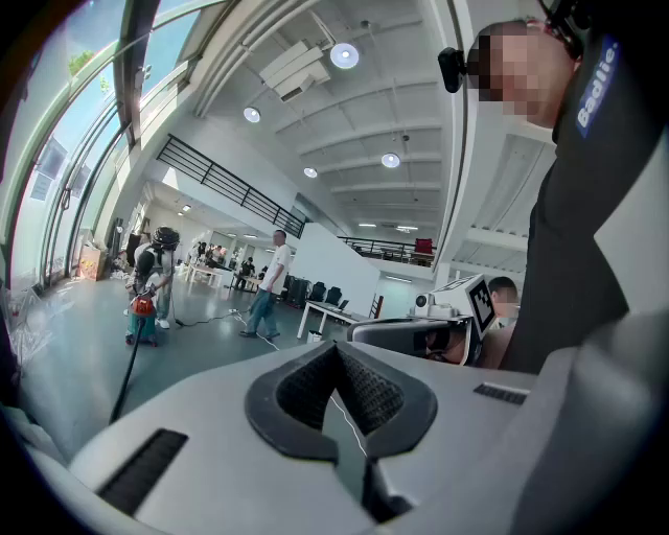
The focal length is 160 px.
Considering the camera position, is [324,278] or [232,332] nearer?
[232,332]

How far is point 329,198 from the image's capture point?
28.209ft

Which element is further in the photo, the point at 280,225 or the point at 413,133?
the point at 280,225

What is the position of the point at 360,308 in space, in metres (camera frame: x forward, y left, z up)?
(5.293, -0.851, -1.495)

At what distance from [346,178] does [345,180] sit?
0.165 m

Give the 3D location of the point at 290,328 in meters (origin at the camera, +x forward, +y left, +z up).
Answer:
(3.289, 1.002, -1.402)

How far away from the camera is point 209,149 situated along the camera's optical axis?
3506 millimetres

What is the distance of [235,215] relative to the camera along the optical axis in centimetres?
477.4

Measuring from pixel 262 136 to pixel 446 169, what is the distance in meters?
6.910

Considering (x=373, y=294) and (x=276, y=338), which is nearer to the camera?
(x=276, y=338)

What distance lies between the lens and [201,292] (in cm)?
346.9

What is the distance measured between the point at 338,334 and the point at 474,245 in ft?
12.292

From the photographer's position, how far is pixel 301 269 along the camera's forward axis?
21.951ft

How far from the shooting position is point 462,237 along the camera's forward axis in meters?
2.084

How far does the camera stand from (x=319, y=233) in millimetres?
6812

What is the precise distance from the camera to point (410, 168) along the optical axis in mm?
5431

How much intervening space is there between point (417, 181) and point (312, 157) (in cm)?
475.3

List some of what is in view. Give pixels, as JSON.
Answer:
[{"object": "hose", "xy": [129, 372]}]
